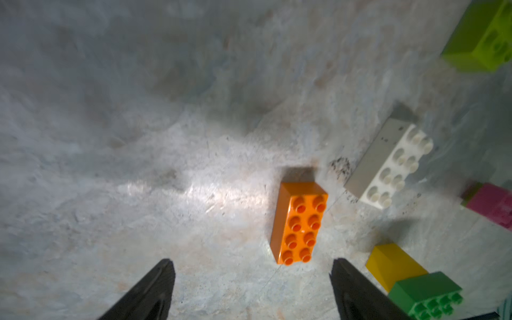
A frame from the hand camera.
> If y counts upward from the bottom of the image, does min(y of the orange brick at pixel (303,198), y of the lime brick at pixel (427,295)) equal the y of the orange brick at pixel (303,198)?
no
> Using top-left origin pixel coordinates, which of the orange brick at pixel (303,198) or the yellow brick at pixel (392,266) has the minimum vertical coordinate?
the orange brick
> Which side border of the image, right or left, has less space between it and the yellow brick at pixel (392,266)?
right
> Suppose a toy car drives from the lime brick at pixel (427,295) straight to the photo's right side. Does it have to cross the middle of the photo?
no
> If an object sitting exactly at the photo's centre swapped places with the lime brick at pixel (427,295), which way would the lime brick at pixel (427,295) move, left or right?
left
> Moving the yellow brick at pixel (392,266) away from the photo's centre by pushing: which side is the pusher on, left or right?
left
